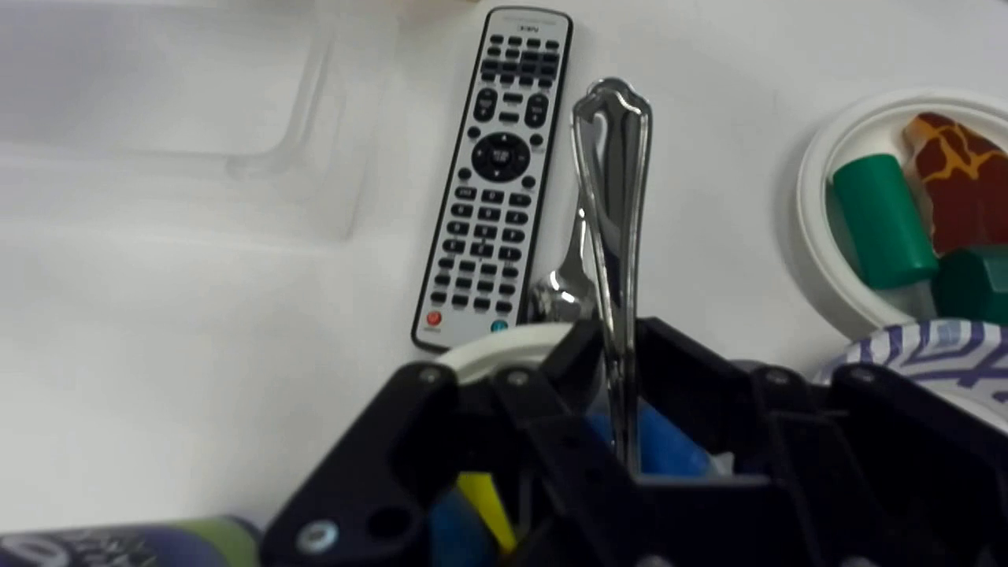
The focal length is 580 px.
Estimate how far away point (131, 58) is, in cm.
35.1
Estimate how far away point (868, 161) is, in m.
0.278
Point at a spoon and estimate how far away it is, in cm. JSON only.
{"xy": [562, 294], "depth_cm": 26.8}
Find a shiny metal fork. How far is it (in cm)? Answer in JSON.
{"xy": [615, 157], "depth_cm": 15.3}
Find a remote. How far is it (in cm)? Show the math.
Pixel: (495, 182)
Edges: (449, 172), (543, 191)
Apparent size = √((543 − 449)² + (191 − 172)²) = 96 px
Real size ≈ 4.9 cm
Depth = focal length × real size / apparent size = 580 × 4.9 / 96 = 29.6 cm
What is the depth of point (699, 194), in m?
0.306
